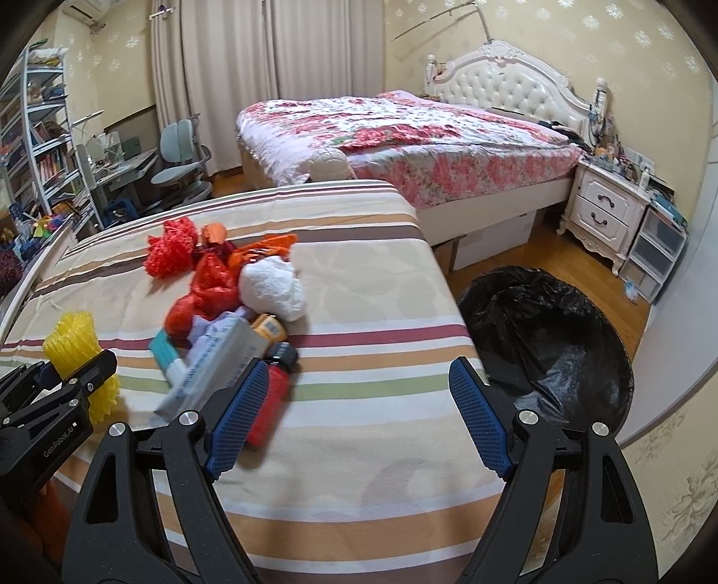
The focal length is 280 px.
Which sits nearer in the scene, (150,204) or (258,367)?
(258,367)

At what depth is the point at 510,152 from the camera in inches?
34.16

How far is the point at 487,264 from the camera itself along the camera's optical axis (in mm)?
1250

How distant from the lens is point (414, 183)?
2.433 ft

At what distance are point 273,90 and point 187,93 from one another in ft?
2.814

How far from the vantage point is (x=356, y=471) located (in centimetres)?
12.6

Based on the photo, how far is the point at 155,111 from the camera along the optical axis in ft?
5.403

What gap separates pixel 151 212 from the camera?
188.7cm

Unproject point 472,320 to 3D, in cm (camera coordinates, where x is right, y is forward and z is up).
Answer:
(14.5, 33.7, -3.9)

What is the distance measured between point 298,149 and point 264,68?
2.291 meters

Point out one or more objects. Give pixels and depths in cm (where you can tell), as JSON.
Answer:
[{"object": "bed", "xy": [404, 135], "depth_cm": 70.3}, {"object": "chair", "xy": [180, 153], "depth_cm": 180.7}, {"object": "black bag", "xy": [548, 342], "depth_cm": 33.6}, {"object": "white nightstand", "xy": [606, 211]}, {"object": "red bottle", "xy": [269, 404]}]

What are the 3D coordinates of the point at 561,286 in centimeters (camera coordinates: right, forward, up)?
(29.2, 32.5, 0.5)

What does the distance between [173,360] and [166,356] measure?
0.037 ft

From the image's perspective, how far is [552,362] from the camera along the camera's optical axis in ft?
1.064

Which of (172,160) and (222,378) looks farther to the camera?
(172,160)

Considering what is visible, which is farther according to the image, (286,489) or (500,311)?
(500,311)

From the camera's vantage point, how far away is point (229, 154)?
2318 mm

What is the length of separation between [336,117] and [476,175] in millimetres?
640
